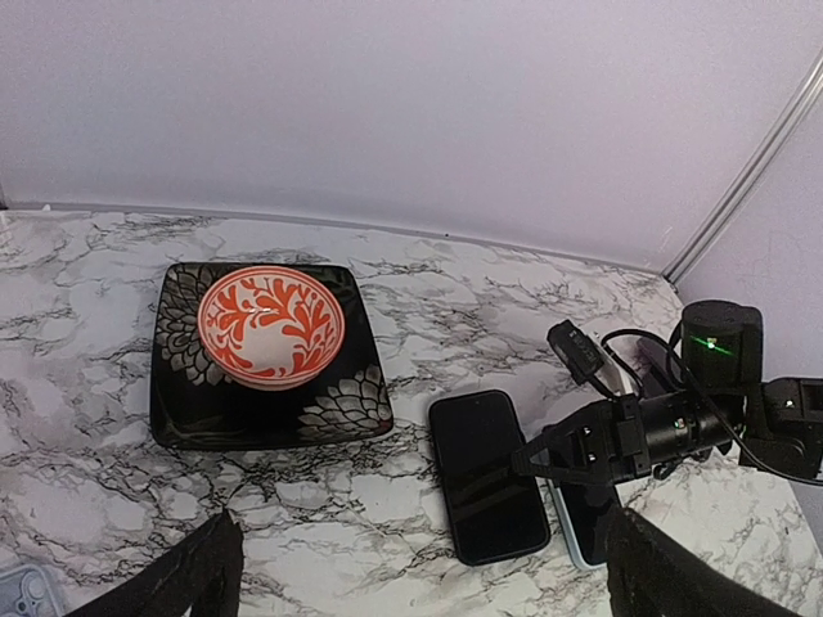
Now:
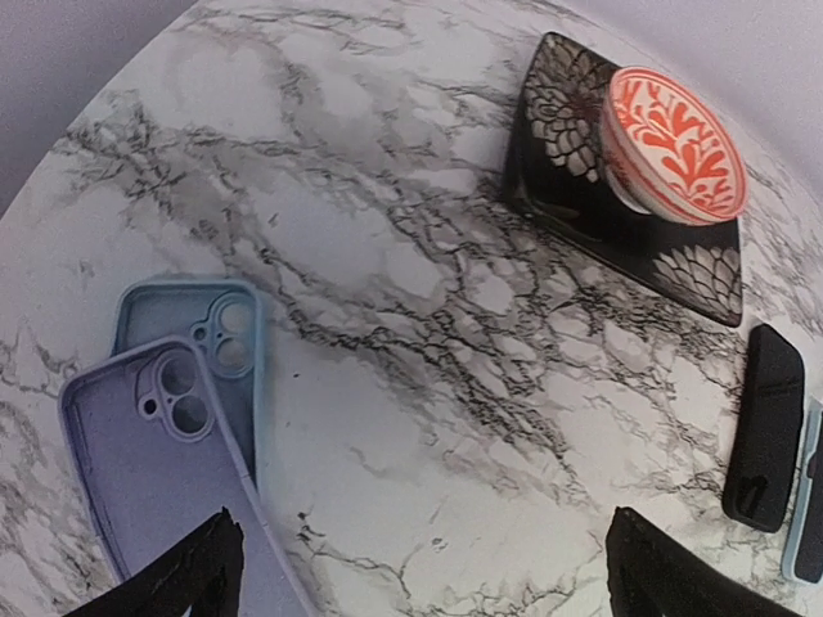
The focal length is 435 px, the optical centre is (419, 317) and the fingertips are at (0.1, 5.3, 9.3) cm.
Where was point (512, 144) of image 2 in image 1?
[152, 391]
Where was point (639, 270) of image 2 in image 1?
[279, 441]
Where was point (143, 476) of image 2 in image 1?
out of view
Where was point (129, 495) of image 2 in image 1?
out of view
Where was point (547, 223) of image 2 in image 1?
[188, 446]
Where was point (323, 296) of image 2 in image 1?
[80, 554]
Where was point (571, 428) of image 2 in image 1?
[279, 572]
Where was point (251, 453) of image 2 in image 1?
out of view
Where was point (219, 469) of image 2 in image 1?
out of view
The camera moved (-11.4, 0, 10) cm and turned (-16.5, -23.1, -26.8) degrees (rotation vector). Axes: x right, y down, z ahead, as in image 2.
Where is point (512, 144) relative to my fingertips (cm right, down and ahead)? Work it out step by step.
Match in image 1: (152, 391)
Lens distortion: too large to triangulate
Depth by eye ≈ 23.0 cm
Right of the camera ≈ 5.3 cm
Down from the camera ≈ -9.8 cm
From the fingertips = (right, down, depth) − fingertips = (5.3, -9.8, 23.0) − (0.1, 5.3, 9.3) = (5.2, -15.1, 13.7) cm
Is that point where the fingertips would close? no
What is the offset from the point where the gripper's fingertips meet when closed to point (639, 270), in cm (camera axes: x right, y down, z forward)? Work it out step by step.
Match in image 1: (279, 441)
Lens distortion: too large to triangulate
Depth by eye ≈ 24.0 cm
Right of the camera ≈ 13.3 cm
Down from the camera ≈ -2.8 cm
From the fingertips = (right, down, depth) − fingertips = (13.3, -2.8, 24.0) − (0.1, 5.3, 9.3) = (13.2, -8.1, 14.7) cm
Is that point where the fingertips would close? no
